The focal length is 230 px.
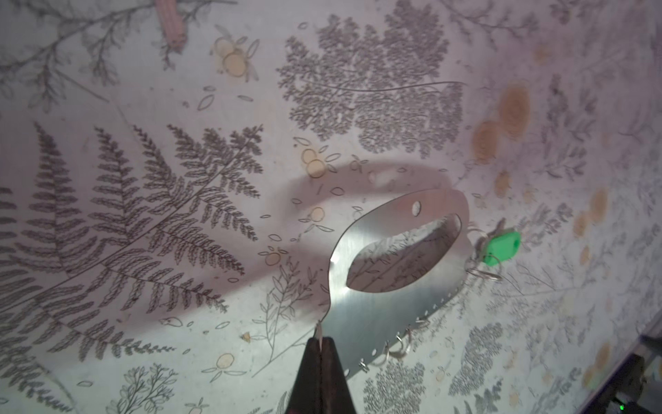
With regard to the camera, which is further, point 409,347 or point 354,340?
point 409,347

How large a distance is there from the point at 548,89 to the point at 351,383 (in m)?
0.278

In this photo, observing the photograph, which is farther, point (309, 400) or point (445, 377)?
point (445, 377)

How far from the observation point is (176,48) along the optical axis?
0.329 feet

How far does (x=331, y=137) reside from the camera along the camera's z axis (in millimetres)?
132

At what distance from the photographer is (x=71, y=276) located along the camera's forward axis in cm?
9.6

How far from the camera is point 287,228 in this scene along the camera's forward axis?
0.128 m

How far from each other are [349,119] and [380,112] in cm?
2.2

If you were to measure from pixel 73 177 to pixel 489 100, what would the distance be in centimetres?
25.2

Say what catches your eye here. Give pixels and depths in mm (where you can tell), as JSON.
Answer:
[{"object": "flat silvery looped keyring plate", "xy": [387, 315]}, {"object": "grey floral table mat", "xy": [143, 71], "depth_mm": 97}]

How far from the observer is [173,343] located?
0.113m

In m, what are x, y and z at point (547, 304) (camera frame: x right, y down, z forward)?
(0.239, 0.085, 0.242)

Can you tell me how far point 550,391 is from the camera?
26.8cm

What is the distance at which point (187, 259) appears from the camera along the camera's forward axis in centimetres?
11.1

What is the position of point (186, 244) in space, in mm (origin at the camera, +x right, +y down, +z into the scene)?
(-64, 12, 110)

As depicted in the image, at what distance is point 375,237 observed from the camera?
0.127m

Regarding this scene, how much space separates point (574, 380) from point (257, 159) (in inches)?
17.40

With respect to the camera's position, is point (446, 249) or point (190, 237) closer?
point (190, 237)
